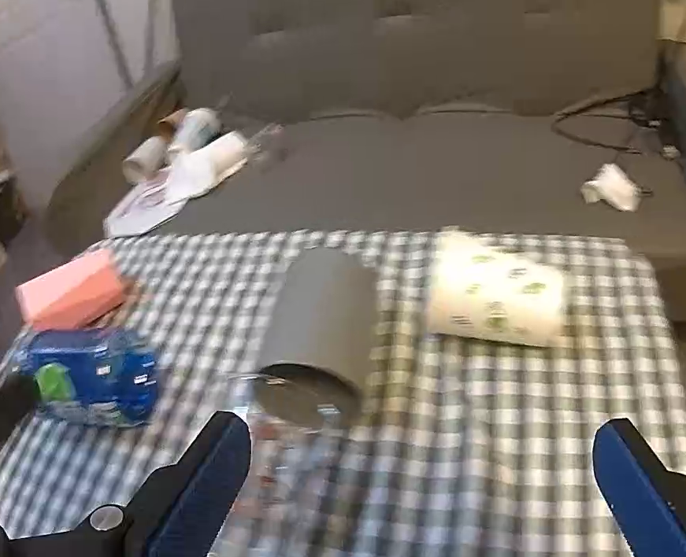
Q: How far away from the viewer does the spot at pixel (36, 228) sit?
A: 1.757 meters
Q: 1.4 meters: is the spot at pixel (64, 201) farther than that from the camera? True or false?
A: false
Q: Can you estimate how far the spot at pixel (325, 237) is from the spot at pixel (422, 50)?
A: 0.716 meters
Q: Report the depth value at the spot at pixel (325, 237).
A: 0.432 meters
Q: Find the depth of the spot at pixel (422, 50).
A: 0.957 meters
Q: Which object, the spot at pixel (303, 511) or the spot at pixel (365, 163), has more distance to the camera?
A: the spot at pixel (365, 163)
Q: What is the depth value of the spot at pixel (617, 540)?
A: 0.200 meters
